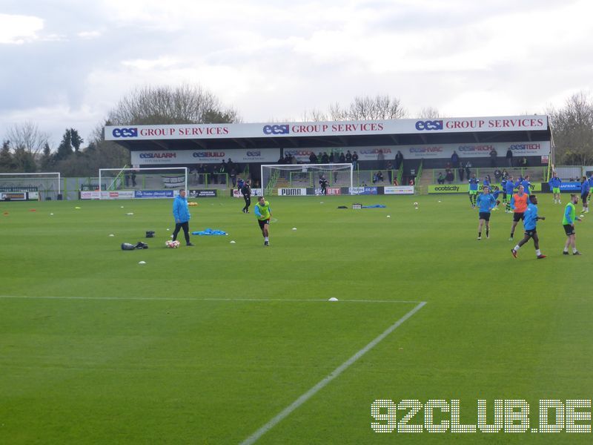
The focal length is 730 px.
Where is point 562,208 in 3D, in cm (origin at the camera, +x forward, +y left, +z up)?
(4241, -1543, 84)

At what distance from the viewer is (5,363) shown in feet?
32.3

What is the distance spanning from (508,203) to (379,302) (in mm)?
30020

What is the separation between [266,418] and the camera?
7457 millimetres

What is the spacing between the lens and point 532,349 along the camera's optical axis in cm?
999

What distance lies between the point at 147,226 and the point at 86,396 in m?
26.2

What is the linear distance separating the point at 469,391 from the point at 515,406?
623 millimetres

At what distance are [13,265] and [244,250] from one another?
701cm

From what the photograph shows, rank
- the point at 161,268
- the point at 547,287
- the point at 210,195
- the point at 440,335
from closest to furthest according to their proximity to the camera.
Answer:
the point at 440,335 < the point at 547,287 < the point at 161,268 < the point at 210,195

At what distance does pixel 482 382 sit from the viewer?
27.9 feet

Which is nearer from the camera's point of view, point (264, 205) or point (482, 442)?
point (482, 442)

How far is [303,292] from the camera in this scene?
15438 mm

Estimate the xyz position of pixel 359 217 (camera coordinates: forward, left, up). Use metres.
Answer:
(38.16, -3.27, 0.25)

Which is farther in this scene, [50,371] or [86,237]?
[86,237]

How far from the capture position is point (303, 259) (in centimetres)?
2105

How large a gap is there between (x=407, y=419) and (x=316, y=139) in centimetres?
7023

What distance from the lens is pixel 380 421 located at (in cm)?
735

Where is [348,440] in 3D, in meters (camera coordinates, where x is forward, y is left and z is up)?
(6.86, -0.49, -2.04)

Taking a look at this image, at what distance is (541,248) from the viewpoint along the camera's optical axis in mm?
22719

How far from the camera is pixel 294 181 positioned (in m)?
70.5

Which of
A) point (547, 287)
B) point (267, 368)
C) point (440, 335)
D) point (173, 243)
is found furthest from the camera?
point (173, 243)

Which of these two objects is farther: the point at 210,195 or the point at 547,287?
the point at 210,195

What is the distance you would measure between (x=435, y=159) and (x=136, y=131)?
30.8m
